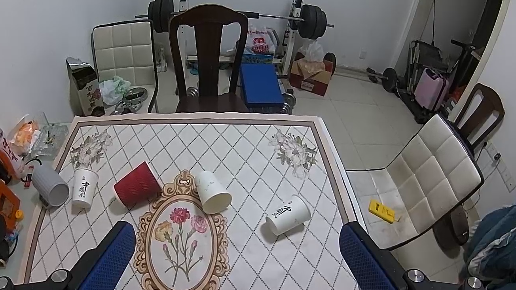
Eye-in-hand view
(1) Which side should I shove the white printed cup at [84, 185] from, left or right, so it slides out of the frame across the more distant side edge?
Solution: Left
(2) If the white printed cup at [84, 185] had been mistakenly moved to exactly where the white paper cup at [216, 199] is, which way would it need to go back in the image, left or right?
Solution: Left
